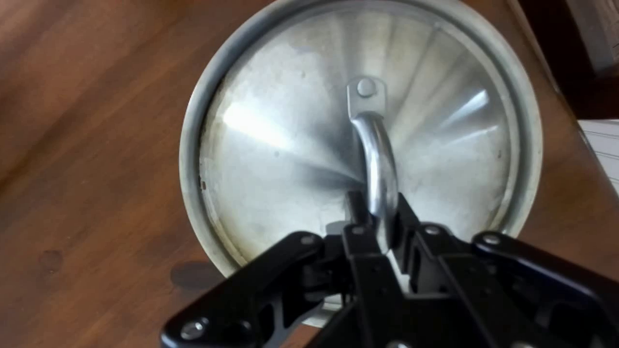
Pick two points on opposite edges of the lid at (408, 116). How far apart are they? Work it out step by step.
Actual span ~ 18.7 cm
Opposite edges: (181, 147), (534, 99)
Span in the image = sqrt((534 - 181)**2 + (147 - 99)**2) = 356 px
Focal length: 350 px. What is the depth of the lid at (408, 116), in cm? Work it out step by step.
Distance = focal length * actual span / span in the image = 350 * 18.7 / 356 = 18.4 cm
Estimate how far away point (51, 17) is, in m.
0.23
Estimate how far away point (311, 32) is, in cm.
17.3
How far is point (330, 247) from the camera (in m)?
0.13
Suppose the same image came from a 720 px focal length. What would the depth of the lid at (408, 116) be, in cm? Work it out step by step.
Distance = focal length * actual span / span in the image = 720 * 18.7 / 356 = 37.8 cm
